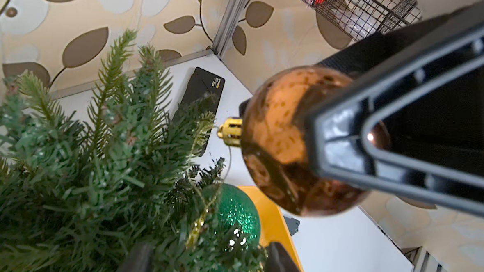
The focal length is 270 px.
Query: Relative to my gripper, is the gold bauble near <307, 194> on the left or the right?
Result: Right.
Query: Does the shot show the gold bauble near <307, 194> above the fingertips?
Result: Yes.
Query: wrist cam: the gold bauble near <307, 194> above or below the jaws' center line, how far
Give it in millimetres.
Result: Up by 23 mm.
